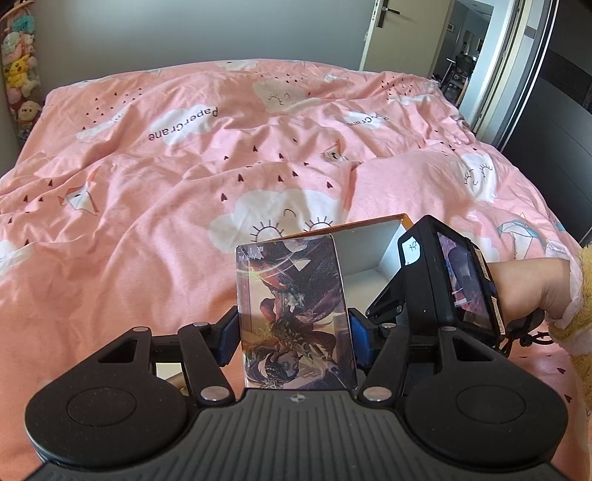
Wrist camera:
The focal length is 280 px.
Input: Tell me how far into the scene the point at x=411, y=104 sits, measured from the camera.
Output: 85.7 centimetres
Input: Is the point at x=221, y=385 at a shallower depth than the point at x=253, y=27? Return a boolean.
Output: true
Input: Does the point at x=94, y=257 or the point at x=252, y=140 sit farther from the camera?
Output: the point at x=252, y=140
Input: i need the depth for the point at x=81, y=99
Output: 61.4 centimetres
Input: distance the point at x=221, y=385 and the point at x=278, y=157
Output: 53.6 centimetres
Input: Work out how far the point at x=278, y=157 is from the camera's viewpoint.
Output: 55.1 centimetres
